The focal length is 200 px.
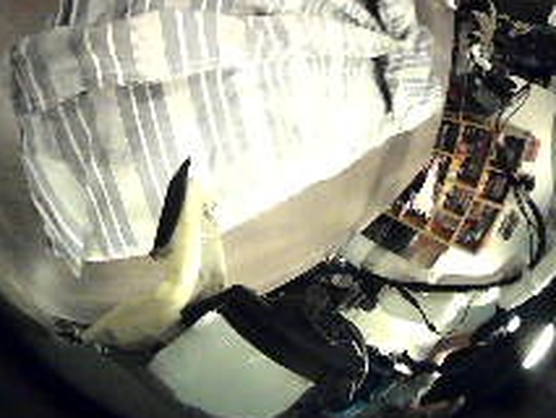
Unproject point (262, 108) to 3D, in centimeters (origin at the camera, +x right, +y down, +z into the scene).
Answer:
(-1.5, -8.5, 15.8)

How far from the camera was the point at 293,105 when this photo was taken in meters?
0.175

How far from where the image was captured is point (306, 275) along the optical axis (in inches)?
28.16

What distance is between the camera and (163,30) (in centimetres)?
7.0

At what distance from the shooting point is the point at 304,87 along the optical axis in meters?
0.169

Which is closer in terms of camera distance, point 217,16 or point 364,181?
point 217,16

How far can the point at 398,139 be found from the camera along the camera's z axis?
427 millimetres

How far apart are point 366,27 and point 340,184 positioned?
0.854 ft

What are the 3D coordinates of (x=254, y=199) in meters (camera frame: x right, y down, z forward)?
(-0.024, -0.009, 0.211)

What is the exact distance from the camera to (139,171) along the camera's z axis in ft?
0.454

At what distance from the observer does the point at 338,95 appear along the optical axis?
0.201 metres

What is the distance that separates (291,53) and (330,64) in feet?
0.250

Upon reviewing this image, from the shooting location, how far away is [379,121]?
0.288 m

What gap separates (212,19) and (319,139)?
173 mm

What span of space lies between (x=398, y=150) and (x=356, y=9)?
397 mm

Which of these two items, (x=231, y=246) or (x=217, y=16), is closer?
(x=217, y=16)

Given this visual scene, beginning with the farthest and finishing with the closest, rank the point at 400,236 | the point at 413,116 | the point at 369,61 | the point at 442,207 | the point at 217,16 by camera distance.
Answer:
the point at 400,236, the point at 442,207, the point at 413,116, the point at 369,61, the point at 217,16

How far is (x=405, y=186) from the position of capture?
0.673m

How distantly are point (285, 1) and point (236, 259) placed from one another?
324 mm

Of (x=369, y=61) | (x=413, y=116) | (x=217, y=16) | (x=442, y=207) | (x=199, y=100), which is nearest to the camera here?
(x=217, y=16)

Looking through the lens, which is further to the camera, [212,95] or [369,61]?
[369,61]

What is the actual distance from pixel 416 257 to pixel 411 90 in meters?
2.894

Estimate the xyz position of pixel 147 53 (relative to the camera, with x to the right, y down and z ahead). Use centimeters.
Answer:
(-7.8, -7.5, 7.5)
